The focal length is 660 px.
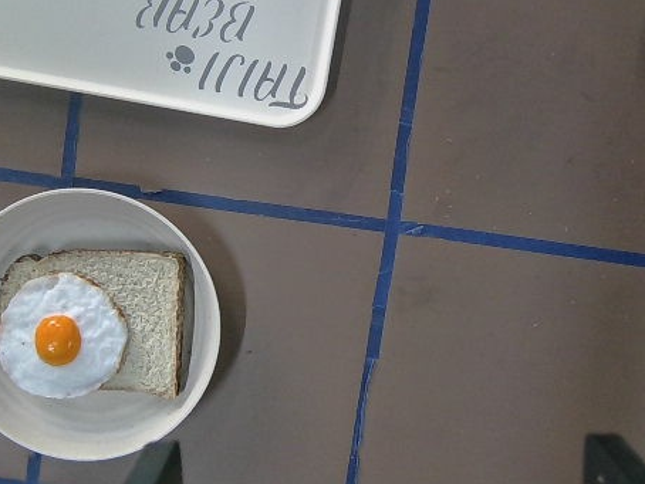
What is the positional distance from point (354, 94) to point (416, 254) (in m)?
0.13

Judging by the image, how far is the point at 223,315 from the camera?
1.633ft

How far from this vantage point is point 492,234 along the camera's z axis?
48.8cm

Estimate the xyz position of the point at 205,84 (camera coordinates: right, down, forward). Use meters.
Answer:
(-0.085, -0.115, 0.478)

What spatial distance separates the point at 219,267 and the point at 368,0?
8.81 inches

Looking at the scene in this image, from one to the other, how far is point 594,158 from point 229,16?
28.6 cm

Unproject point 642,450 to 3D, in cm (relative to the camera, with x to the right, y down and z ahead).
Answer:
(24.3, 15.8, 50.5)

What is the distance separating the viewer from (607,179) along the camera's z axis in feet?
1.58

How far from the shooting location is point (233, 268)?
494 mm

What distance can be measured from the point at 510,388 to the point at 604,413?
0.242ft

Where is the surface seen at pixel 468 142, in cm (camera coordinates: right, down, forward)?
(10.7, -7.3, 48.1)

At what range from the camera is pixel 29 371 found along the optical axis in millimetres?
479

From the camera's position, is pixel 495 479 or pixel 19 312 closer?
pixel 19 312

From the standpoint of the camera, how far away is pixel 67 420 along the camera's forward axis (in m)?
0.50

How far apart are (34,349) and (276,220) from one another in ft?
0.64

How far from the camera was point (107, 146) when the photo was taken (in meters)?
0.49

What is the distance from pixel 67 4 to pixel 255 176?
0.602 ft

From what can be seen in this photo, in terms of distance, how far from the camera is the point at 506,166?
1.582 feet

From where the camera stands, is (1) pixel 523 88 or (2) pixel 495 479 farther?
(2) pixel 495 479

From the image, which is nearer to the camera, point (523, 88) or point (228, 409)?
point (523, 88)

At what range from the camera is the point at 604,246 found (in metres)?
0.49
